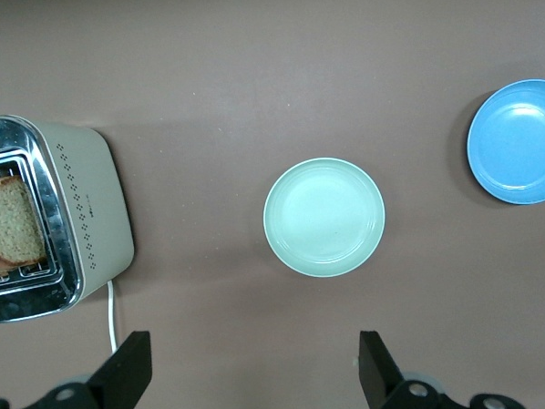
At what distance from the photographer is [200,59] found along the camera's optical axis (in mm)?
573

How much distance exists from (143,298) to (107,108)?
1.085ft

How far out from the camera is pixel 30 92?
586mm

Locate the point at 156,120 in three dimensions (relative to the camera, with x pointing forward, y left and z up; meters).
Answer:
(0.587, 0.192, 0.139)

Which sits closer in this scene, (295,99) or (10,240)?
(10,240)

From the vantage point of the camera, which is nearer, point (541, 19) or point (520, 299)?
point (541, 19)

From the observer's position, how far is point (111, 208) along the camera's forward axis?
1.790 ft

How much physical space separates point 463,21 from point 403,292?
0.460 meters

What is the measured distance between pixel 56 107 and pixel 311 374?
639 mm

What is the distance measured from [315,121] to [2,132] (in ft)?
1.391

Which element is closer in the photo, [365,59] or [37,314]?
[37,314]

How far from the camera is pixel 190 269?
2.035 feet

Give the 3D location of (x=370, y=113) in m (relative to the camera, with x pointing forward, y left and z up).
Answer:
(0.577, -0.162, 0.150)

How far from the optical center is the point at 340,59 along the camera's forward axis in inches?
22.33

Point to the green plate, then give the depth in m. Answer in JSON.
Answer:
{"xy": [324, 217], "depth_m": 0.598}

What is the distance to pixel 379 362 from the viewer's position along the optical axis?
0.394 ft

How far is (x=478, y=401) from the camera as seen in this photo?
0.315ft

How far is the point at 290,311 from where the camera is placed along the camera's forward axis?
626 mm
